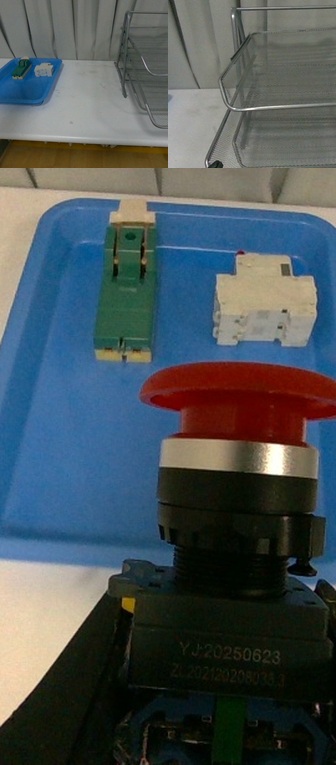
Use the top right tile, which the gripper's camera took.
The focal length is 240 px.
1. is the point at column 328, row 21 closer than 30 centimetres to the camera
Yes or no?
No
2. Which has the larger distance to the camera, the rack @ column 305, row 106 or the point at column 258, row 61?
point at column 258, row 61
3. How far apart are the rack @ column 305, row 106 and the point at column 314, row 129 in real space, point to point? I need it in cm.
22.1
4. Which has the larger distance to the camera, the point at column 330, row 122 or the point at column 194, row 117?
point at column 194, row 117
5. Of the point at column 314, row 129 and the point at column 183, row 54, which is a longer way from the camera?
point at column 183, row 54
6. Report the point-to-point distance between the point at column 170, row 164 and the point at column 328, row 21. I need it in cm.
50.5
